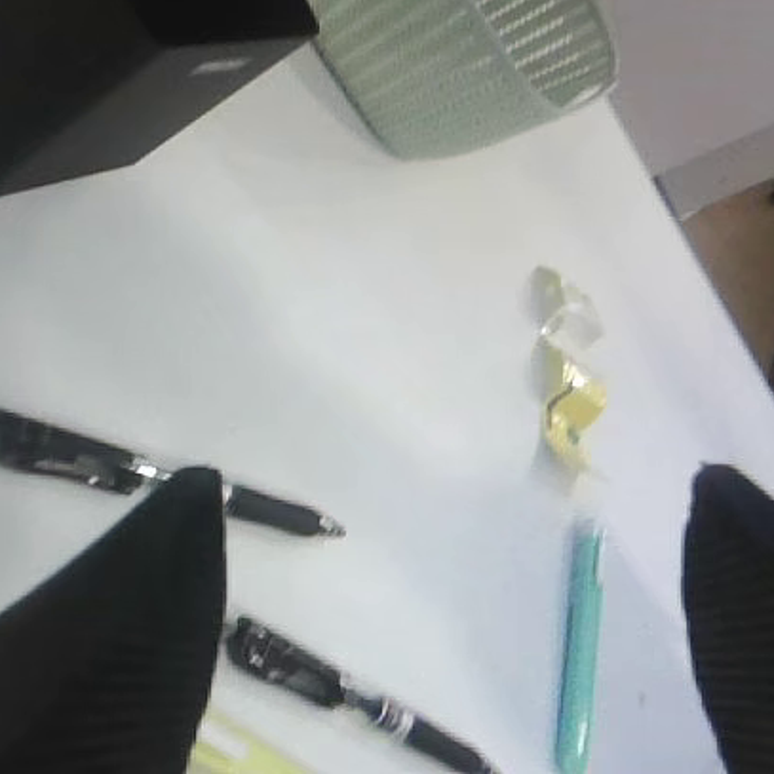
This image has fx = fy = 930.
- Which way, and how far, should the hand shift sideways to be centered on the black pen at pixel <27, 445>?
- Left 0.122m
